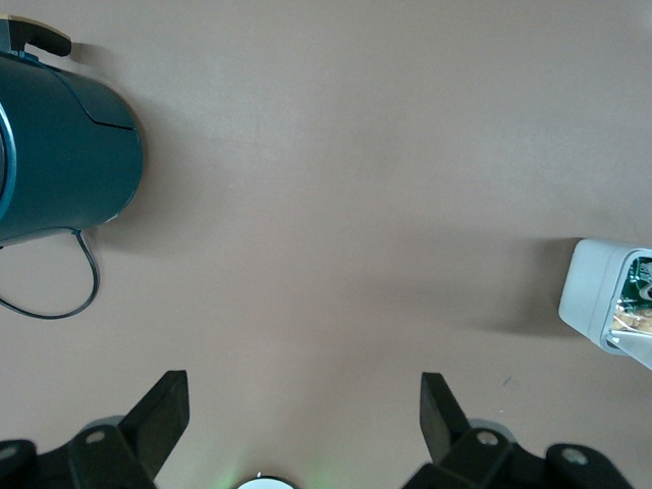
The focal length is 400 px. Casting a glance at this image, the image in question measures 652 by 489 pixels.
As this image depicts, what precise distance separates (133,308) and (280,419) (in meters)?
0.319

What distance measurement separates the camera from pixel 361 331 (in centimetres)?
66.6

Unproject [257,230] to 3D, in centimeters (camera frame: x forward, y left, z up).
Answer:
(63.4, 11.5, 2.9)

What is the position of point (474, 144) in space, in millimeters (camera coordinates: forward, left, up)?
(605, -223, 161)

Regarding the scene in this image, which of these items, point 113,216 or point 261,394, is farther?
point 261,394

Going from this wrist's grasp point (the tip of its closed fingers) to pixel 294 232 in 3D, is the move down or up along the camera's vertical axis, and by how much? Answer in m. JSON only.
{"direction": "up", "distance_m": 0.088}

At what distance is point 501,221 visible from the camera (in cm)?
62.8

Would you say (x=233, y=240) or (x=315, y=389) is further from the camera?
(x=315, y=389)

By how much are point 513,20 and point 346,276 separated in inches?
17.89

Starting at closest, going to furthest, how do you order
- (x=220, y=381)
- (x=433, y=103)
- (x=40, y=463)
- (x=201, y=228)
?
(x=40, y=463), (x=433, y=103), (x=201, y=228), (x=220, y=381)

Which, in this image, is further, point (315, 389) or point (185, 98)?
point (315, 389)

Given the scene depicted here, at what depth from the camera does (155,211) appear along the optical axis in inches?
24.79

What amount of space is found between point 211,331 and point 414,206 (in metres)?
0.396

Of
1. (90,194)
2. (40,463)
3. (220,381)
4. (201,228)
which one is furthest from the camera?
(220,381)

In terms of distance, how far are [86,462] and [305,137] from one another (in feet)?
1.829

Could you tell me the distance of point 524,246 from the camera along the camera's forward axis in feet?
2.083

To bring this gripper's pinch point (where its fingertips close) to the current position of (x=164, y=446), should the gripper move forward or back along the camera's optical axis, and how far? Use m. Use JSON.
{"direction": "back", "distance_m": 0.037}

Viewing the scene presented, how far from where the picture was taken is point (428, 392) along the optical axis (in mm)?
147

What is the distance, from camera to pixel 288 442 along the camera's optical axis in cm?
70.9

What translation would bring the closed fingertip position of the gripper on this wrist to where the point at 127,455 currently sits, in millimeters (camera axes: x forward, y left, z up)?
(-67, 40, 11)

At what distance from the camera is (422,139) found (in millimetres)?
605

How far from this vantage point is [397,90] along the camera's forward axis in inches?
23.26

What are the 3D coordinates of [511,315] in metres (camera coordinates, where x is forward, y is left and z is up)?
(0.658, -0.306, -0.111)

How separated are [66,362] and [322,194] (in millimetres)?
533

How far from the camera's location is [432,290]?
2.135ft

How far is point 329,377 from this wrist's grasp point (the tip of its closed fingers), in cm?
54.3
